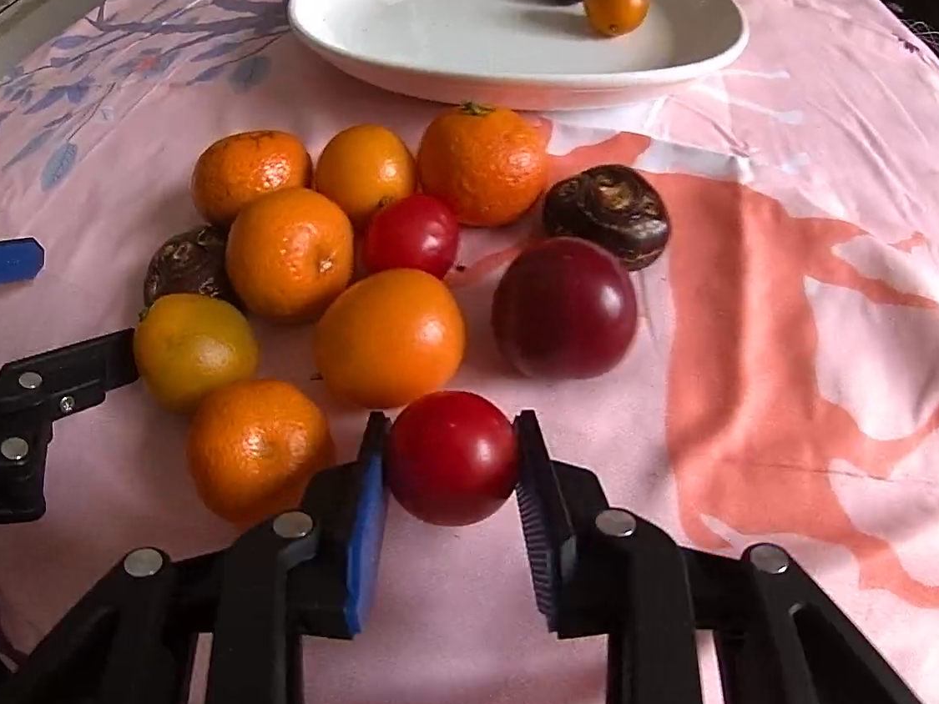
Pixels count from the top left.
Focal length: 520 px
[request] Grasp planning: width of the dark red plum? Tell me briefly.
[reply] Around 38 mm across.
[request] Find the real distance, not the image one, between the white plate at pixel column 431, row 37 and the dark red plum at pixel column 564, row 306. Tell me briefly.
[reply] About 198 mm apart.
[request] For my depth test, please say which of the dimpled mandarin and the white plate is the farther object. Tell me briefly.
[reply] The white plate lies farther out.
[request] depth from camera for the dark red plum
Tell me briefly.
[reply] Its depth is about 124 mm.
